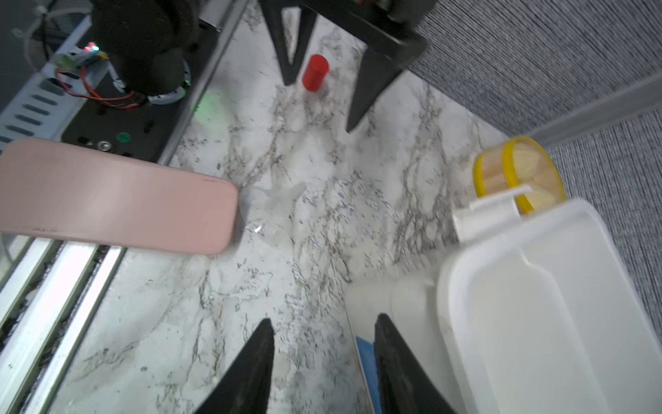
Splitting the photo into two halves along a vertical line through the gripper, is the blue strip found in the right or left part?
Right.
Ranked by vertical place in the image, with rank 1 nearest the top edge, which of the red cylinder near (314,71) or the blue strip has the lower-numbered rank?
The red cylinder.
